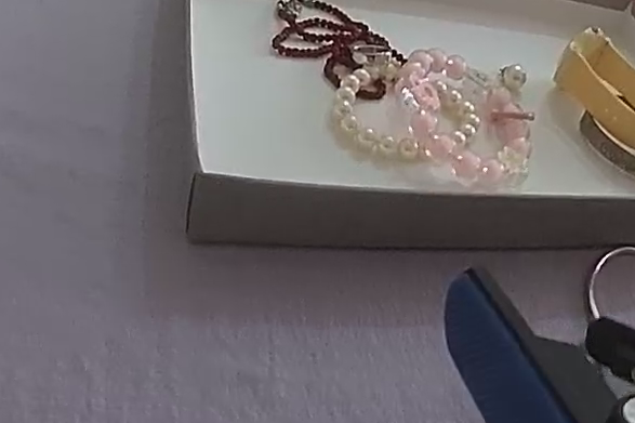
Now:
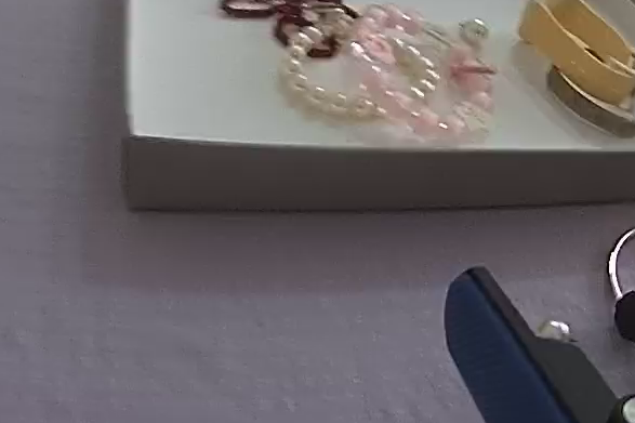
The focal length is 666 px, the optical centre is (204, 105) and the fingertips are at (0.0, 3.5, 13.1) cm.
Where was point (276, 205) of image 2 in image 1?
[329, 241]
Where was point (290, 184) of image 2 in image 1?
[345, 223]
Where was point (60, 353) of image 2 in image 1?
[124, 380]
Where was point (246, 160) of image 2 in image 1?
[307, 200]
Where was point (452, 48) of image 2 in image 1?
[493, 93]
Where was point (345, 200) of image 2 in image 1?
[394, 239]
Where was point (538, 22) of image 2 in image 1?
[573, 69]
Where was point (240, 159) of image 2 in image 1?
[302, 199]
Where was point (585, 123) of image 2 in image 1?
[616, 170]
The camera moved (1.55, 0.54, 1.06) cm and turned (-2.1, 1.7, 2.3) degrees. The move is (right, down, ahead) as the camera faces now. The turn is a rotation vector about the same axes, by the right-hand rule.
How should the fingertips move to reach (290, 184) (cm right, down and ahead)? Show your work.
In image 1: (345, 223)
Lens distortion: too large to triangulate
Depth by eye ≈ 22.4 cm
Right of the camera = (x - centre x) * depth / focal length = (290 - 204) * 22.4 / 666 = 2.9 cm
Down from the camera = (y - centre y) * depth / focal length = (184 - 105) * 22.4 / 666 = 2.7 cm
Offset = (right, down, depth) - fingertips = (2.9, 2.7, 22.4) - (0.0, 3.5, 13.1) = (2.9, -0.8, 9.3) cm
Would closing now pinch that exact spot? no
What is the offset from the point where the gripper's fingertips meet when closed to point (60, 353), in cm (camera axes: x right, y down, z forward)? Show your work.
In image 1: (124, 380)
Lens distortion: too large to triangulate
Depth by eye ≈ 18.5 cm
Right of the camera ≈ -4.3 cm
Down from the camera ≈ 7.4 cm
Offset = (right, down, depth) - fingertips = (-4.3, 7.4, 18.5) - (0.0, 3.5, 13.1) = (-4.3, 3.9, 5.4) cm
Would closing now pinch that exact spot? no
